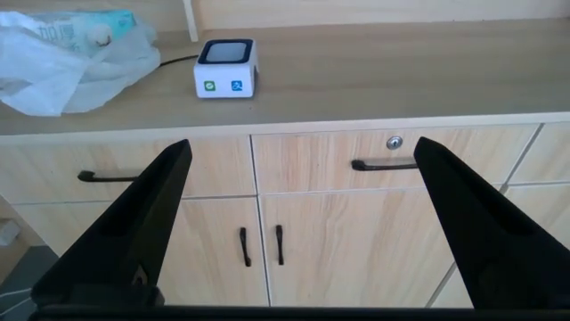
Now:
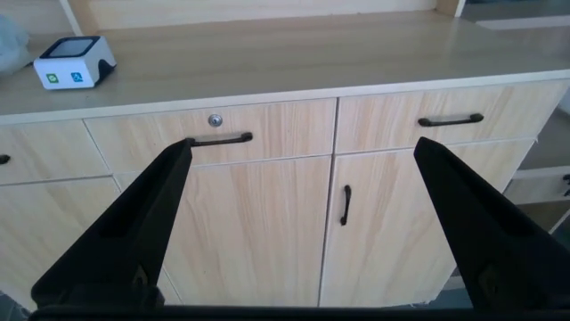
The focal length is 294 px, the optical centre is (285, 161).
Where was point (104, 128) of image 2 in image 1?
[271, 146]
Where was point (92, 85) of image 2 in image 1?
[250, 94]
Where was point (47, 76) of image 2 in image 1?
[205, 83]
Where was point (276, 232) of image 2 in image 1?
[400, 260]
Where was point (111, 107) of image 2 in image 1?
[289, 123]
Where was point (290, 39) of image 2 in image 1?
[436, 47]
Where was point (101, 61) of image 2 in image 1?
[254, 68]
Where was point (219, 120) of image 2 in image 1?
[398, 143]
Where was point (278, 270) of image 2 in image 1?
[383, 298]
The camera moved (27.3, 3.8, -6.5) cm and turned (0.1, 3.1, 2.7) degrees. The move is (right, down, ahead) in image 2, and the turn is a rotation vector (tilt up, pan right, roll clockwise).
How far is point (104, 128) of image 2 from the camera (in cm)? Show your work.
In image 1: (271, 146)
Lens distortion: small
Corrected for the turn = (271, 146) rotated by (-0.1, -3.1, -2.7) degrees = (254, 148)
Shift in x = 254 − 104 = 150 px
Pixels from centre = 254 − 285 = -31 px
Depth = (focal length × move right − pixels from centre × move ahead) / shift = (294 × 27.3 − (-31) × (-6.5)) / 150 = (8026.2 − 201.5) / 150 = 7824.7 / 150 = 52.2 cm
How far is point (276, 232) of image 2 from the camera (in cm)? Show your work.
In image 1: (400, 260)
Lens distortion: small
Corrected for the turn = (400, 260) rotated by (-0.1, -3.1, -2.7) degrees = (387, 254)
Shift in x = 387 − 276 = 111 px
Pixels from centre = 387 − 285 = 102 px
Depth = (focal length × move right − pixels from centre × move ahead) / shift = (294 × 27.3 − 102 × (-6.5)) / 111 = (8026.2 − (-663)) / 111 = 8689.2 / 111 = 78.3 cm
